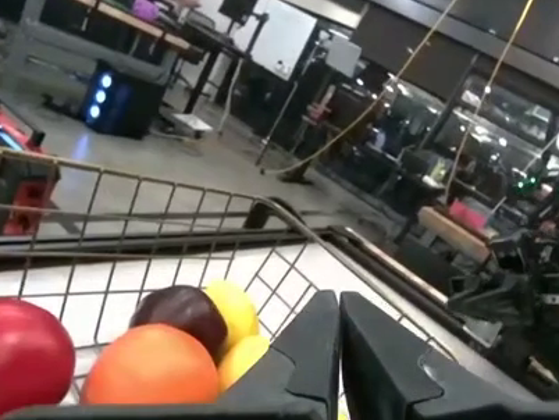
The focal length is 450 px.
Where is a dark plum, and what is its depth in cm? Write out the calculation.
Position in the image: (178, 312)
Opposite edges: (143, 299), (227, 334)
Span in the image = sqrt((227 - 143)^2 + (334 - 299)^2) = 91 px
Physical span: about 6.5 cm
Distance from the camera = focal length * physical span / span in the image = 450 * 6.5 / 91 = 32.1 cm
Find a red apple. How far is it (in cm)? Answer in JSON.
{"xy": [0, 363], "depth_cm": 20.7}
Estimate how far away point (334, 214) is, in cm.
474.1
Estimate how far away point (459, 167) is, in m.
4.69
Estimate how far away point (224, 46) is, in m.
4.50
